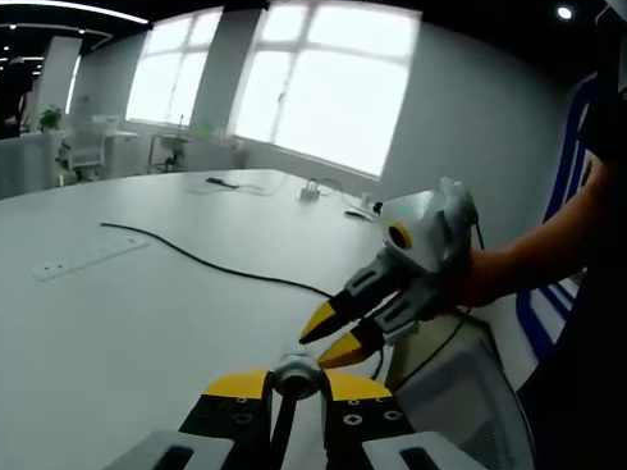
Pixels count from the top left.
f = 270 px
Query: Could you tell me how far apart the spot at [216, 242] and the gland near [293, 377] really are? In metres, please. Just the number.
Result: 0.62
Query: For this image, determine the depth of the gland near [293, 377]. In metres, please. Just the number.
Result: 0.11
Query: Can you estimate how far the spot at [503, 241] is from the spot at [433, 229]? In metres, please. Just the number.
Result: 2.45
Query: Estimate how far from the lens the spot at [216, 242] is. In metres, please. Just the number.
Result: 0.67
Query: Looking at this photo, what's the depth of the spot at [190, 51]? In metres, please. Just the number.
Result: 2.97
